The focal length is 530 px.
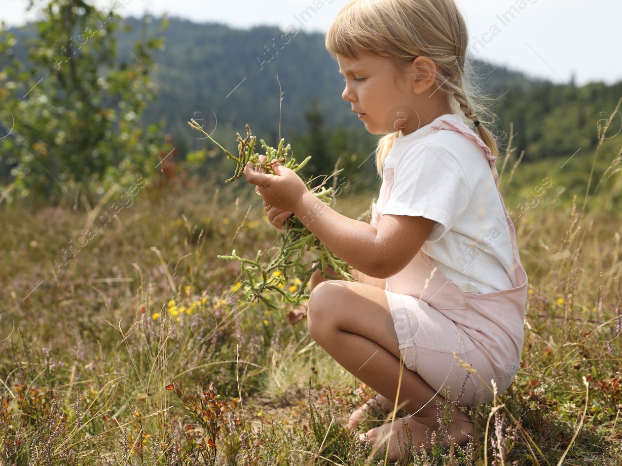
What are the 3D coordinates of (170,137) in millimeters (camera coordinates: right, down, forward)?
(-1955, -1337, 7254)

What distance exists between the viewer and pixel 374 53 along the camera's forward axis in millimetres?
1764

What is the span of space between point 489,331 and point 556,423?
0.59m

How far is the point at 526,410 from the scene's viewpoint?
2050mm

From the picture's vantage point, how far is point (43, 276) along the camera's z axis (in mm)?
3841

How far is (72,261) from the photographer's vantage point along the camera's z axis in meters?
3.89

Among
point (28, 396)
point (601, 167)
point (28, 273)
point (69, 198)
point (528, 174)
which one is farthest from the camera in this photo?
point (528, 174)

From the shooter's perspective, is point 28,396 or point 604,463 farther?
point 28,396

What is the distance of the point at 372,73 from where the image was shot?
1.79m

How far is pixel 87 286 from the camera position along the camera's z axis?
354cm

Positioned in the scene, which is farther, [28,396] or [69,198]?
[69,198]

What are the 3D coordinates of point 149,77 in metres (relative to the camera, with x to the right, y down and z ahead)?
(-2.43, -2.35, 7.83)

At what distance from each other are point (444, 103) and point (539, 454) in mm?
1276

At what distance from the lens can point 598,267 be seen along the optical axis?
128 inches

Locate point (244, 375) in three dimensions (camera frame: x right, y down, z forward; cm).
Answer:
(-30, 63, 233)

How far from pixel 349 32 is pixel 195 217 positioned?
382cm

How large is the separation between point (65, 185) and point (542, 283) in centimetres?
658

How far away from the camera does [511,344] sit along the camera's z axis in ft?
5.96

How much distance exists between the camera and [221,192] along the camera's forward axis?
8.00 metres

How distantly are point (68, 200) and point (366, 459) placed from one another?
617cm

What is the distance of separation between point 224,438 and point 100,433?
588 mm

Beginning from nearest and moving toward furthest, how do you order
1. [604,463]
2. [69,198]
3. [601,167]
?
[604,463], [69,198], [601,167]
